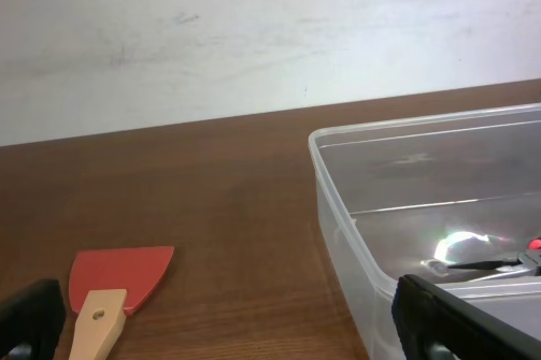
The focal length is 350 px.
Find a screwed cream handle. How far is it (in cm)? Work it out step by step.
Position in the image: (99, 322)
Endpoints: (75, 322), (121, 331)
Apparent size = √((121 − 75)² + (331 − 322)²) = 47 px
Physical size ≈ 3.6 cm
Depth = focal length × physical size ÷ apparent size = 350 × 3.6 ÷ 47 = 26.8 cm
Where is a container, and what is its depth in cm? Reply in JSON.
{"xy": [446, 186], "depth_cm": 35.1}
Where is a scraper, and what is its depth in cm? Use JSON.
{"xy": [116, 274], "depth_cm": 31.3}
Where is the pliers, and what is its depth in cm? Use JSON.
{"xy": [535, 261], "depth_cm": 27.3}
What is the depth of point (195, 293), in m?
0.305
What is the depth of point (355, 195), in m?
0.356
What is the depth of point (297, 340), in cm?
25.8
